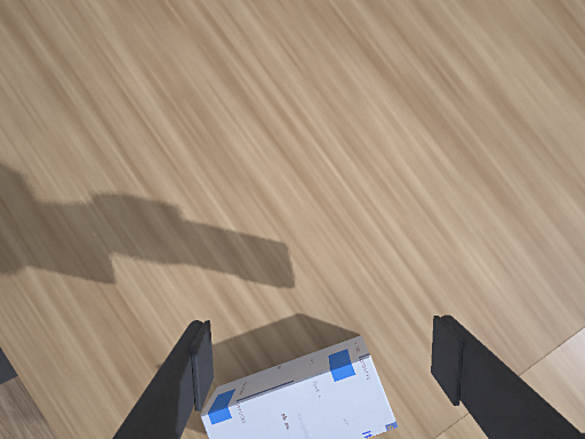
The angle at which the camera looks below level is 86°.
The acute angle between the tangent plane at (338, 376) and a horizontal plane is 0°.
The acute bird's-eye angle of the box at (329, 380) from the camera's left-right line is 21°.
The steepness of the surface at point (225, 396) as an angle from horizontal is 90°.
